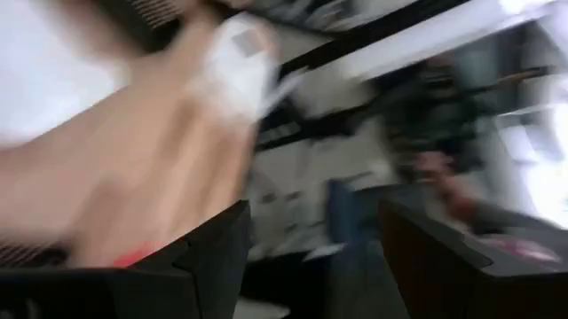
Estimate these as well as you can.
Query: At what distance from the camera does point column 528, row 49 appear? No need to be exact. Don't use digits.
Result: three hundred thirty-four centimetres
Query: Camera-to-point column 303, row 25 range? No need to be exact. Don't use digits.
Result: sixty-eight centimetres
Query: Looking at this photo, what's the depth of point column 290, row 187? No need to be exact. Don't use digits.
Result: two hundred forty-one centimetres
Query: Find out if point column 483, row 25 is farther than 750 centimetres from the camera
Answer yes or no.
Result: no
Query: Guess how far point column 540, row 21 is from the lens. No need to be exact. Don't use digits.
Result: three hundred twenty-seven centimetres
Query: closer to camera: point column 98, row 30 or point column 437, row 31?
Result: point column 98, row 30
